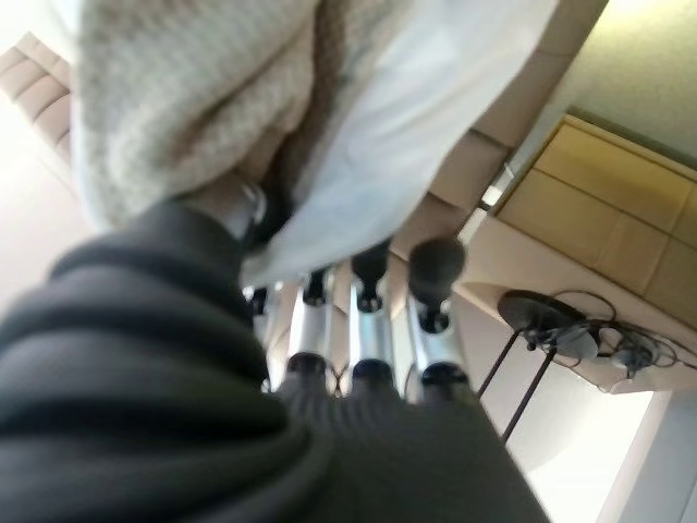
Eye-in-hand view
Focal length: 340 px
the spot at pixel (645, 258) camera depth: 21 inches.
shallower of the spot at pixel (671, 85) and the spot at pixel (31, 175): The spot at pixel (671, 85).
depth of the spot at pixel (19, 203): 48 inches.
measured distance the spot at pixel (19, 203) to the spot at pixel (632, 371): 69 inches.
dist the spot at pixel (645, 258) to the spot at pixel (619, 362): 9 inches.
the spot at pixel (621, 220) depth estimate: 22 inches.
